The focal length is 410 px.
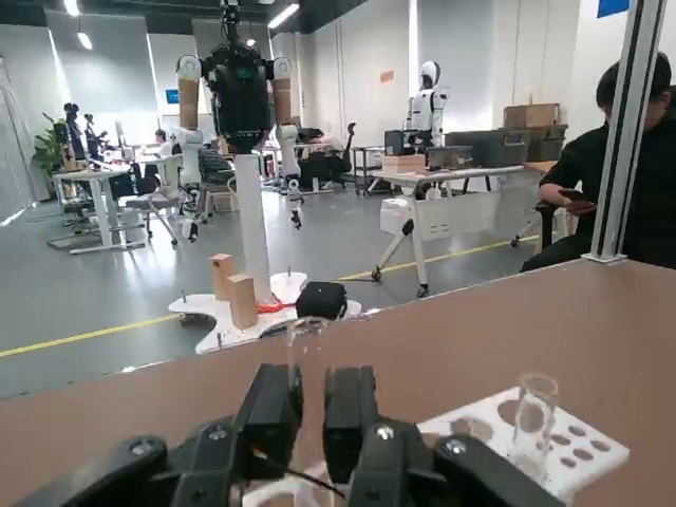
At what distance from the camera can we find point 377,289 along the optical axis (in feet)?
8.726

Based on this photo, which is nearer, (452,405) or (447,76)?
(452,405)

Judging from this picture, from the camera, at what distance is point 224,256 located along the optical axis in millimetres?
2245

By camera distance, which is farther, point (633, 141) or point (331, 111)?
point (331, 111)

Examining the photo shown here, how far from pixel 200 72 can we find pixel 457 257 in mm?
2275

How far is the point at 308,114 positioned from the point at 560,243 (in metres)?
6.318

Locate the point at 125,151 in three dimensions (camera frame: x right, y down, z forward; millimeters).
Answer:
(-3019, -1485, 5667)

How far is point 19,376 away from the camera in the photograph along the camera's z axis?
1.881m

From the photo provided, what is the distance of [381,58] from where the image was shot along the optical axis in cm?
611.7

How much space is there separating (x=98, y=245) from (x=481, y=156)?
12.158 feet

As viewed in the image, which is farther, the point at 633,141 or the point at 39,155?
the point at 39,155

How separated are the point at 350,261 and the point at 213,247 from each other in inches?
55.85

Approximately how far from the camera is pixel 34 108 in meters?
5.711

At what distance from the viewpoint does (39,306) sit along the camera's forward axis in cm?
266.5

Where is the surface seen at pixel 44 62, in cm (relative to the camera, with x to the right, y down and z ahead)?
(-408.9, -269.2, 559.1)

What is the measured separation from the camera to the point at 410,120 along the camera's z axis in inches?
155.57

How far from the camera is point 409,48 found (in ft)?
18.865

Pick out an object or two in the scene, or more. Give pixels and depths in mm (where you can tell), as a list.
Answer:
- clear test tube [307,343]
- perforated white rack [612,450]: 207 mm
